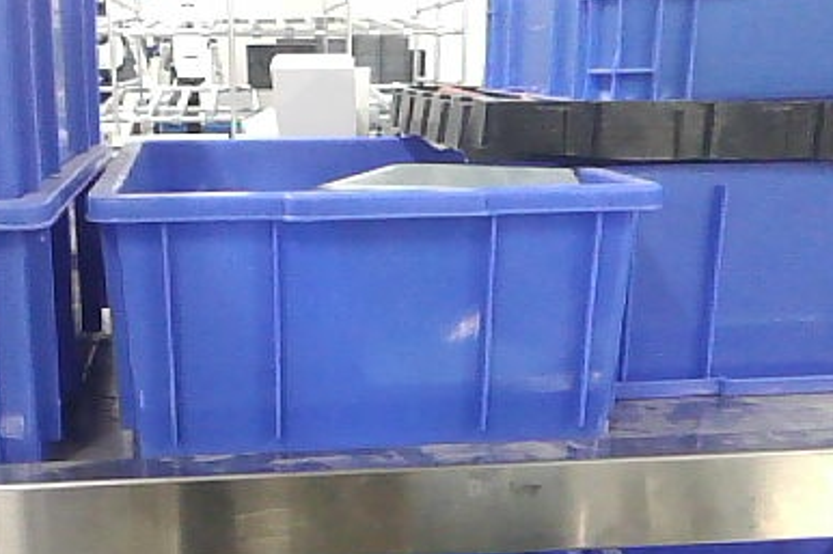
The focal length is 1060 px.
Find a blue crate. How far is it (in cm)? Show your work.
Location: (296, 317)
Opposite edges: (114, 298), (623, 293)
Size in pixels = √((623 - 114)² + (298 - 293)²) = 509 px
Actual size ≈ 30.9 cm
Depth = focal length × actual size / size in pixels = 1060 × 30.9 / 509 = 64.3 cm
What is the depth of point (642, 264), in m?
0.753
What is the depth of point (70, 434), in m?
0.698
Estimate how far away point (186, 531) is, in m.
0.631
